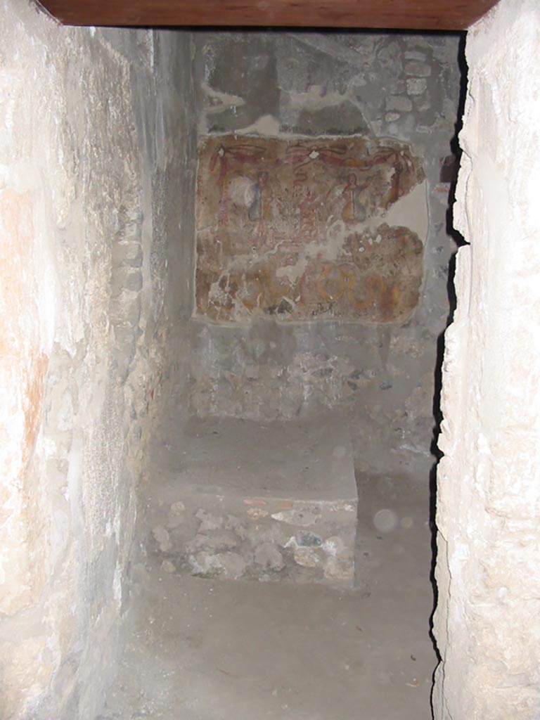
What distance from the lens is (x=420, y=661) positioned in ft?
8.41

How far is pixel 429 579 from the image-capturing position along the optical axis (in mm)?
3100

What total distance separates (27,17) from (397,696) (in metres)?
2.47

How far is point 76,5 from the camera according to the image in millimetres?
1421

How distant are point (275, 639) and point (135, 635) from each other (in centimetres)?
58

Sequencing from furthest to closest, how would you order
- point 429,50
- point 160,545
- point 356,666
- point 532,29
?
point 429,50
point 160,545
point 356,666
point 532,29

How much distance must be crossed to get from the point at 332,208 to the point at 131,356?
1.95 m

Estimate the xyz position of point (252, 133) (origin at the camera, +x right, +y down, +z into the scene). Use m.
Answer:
(-0.11, -1.39, 3.87)

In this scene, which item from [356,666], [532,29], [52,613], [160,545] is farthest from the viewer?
[160,545]

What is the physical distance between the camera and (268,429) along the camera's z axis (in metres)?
3.84

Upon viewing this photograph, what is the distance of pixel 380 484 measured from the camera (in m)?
4.10

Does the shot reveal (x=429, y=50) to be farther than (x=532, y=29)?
Yes

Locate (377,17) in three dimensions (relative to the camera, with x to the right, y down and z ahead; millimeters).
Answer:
(234, -747, 1378)

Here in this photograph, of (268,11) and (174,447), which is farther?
(174,447)

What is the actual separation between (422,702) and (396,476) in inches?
75.1

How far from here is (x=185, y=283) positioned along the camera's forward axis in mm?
3742

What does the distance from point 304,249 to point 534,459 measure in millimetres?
2692

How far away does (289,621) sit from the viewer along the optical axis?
276 centimetres

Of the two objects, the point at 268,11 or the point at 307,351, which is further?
the point at 307,351

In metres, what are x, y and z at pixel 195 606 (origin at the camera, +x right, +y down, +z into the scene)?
(-0.33, 1.10, 2.81)

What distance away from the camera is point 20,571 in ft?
4.88

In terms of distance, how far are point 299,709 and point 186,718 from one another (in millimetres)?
408

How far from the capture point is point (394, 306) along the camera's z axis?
4.04 m
